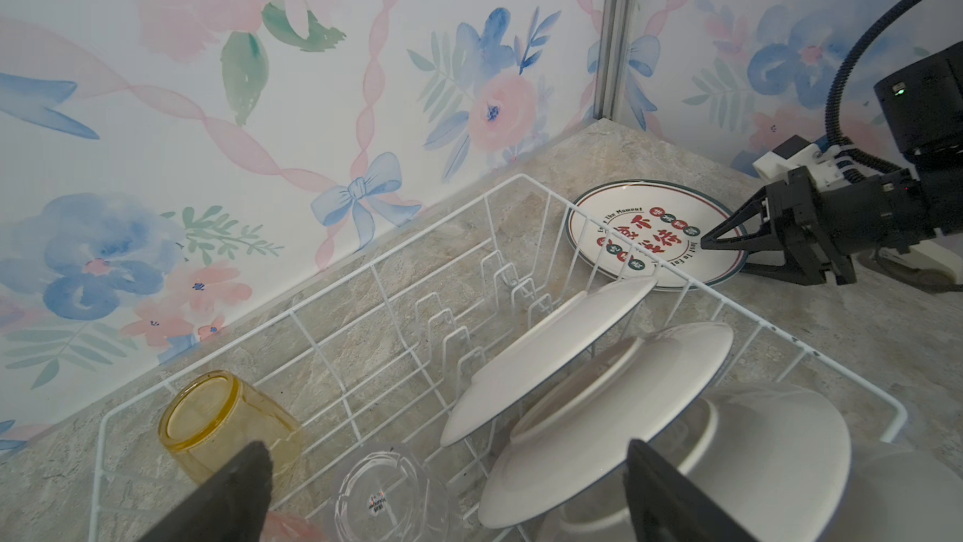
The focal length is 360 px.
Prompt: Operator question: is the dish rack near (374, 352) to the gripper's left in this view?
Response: Yes

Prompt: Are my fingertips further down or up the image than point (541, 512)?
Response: Up.

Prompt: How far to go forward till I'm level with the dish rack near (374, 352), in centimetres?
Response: Approx. 27 cm.

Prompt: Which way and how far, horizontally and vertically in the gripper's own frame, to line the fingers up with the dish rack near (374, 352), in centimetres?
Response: Left 8 cm / down 20 cm.

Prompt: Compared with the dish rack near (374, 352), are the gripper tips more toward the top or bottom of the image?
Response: Bottom.

